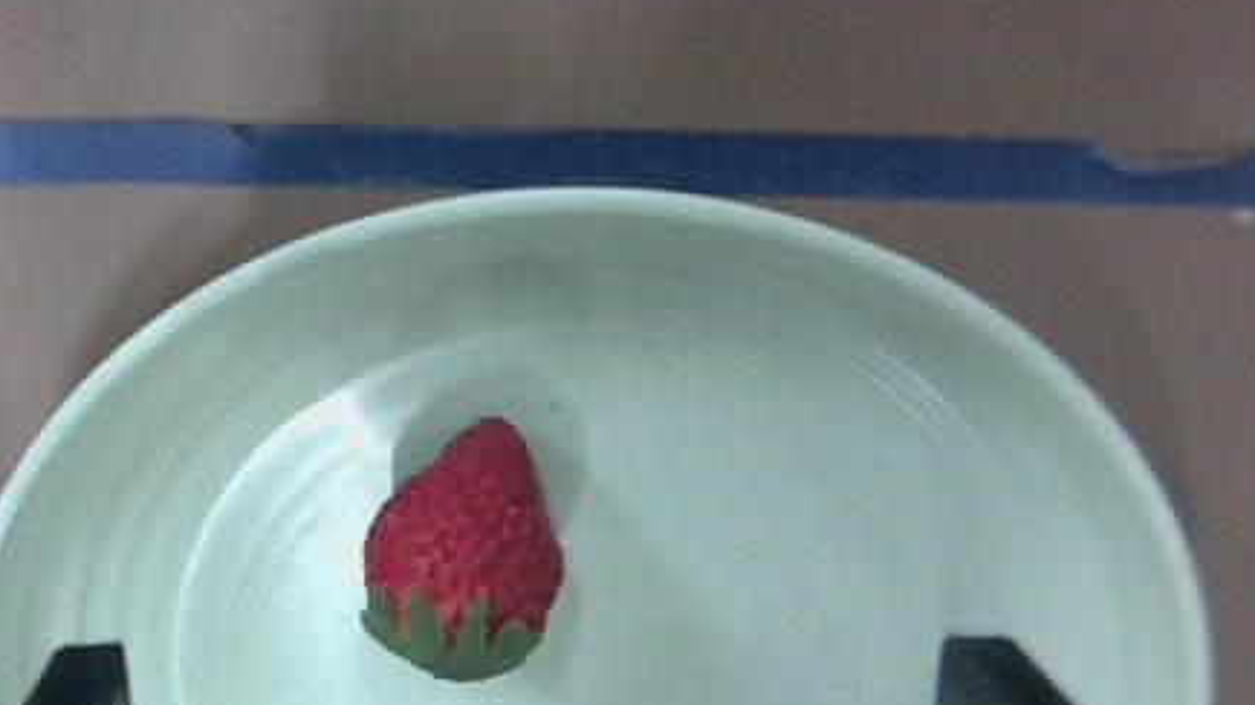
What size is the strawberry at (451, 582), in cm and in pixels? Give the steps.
True size: about 3.3 cm
Edge pixels: (388, 646), (543, 491)
Size in pixels = sqrt((543 - 388)^2 + (646 - 491)^2) = 219 px
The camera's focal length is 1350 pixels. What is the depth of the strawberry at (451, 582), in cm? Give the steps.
Distance from the camera = focal length * true size / size in pixels = 1350 * 3.3 / 219 = 20.3 cm
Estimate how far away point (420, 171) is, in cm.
20.0
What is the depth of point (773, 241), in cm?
17.6
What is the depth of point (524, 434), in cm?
21.0
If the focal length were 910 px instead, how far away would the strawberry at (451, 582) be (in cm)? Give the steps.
Distance from the camera = focal length * true size / size in pixels = 910 * 3.3 / 219 = 13.7 cm
